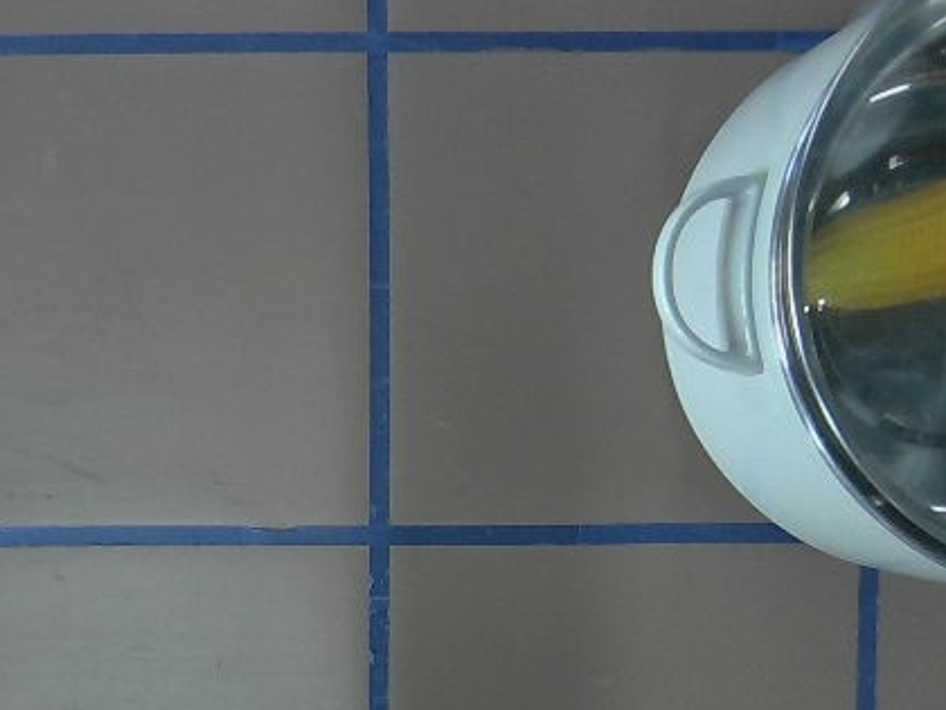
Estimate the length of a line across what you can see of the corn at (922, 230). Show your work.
Actual span ≈ 4.5 cm
Endpoints: (914, 191), (937, 299)
Span in the image = √((937 - 914)² + (299 - 191)²) = 110 px
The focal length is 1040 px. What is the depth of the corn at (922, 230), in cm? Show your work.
Distance = focal length × actual span / span in the image = 1040 × 4.5 / 110 = 42.5 cm
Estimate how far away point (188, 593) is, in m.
0.511
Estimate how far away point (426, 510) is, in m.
0.509
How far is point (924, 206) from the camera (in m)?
0.422
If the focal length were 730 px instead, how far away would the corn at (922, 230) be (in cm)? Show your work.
Distance = focal length × actual span / span in the image = 730 × 4.5 / 110 = 29.9 cm
